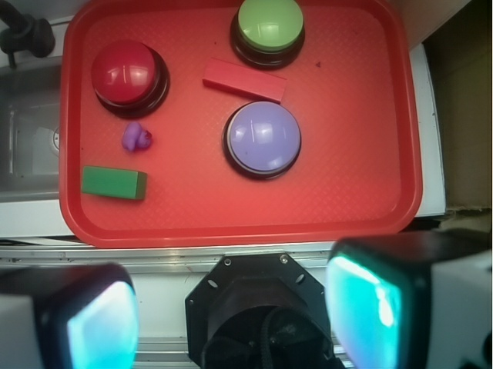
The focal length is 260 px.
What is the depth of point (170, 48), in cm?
29.2
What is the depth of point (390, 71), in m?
0.290
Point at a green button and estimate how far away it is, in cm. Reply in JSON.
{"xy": [269, 27], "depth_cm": 25.8}
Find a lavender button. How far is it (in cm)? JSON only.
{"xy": [263, 138], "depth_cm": 26.1}
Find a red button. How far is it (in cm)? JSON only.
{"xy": [128, 72], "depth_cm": 25.5}
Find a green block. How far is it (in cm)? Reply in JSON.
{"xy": [114, 182], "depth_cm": 25.8}
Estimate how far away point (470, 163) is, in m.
0.262
